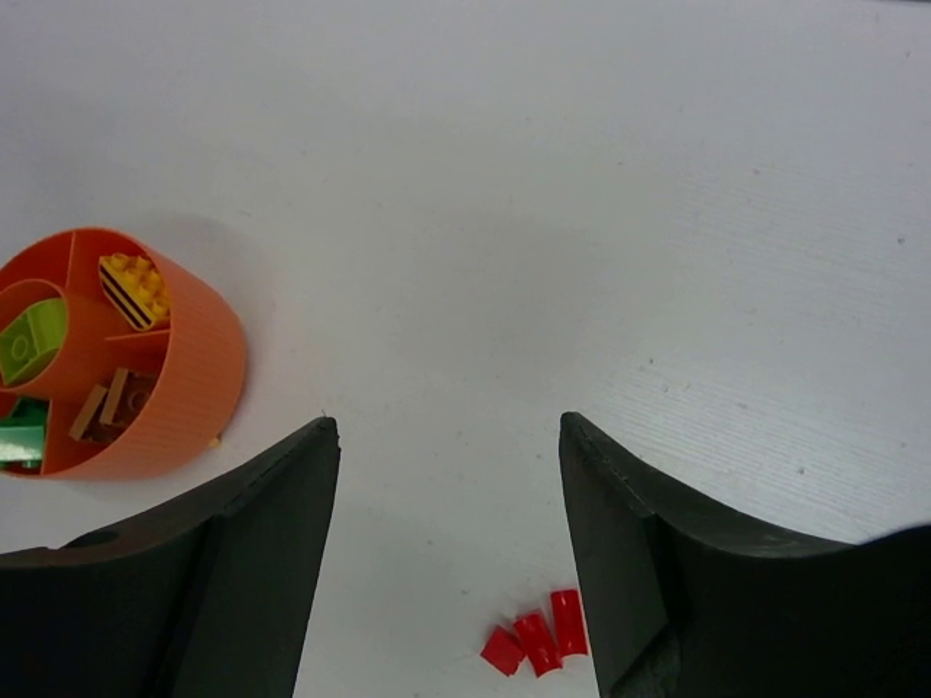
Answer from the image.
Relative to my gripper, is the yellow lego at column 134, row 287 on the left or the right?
The yellow lego at column 134, row 287 lies to the gripper's left.
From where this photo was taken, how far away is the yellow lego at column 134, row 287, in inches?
In this image, the depth of the yellow lego at column 134, row 287 is roughly 13 inches.
